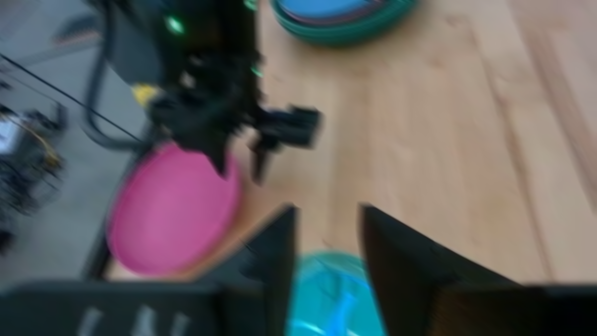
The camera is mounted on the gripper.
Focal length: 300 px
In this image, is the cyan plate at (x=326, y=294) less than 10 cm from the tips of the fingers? No.
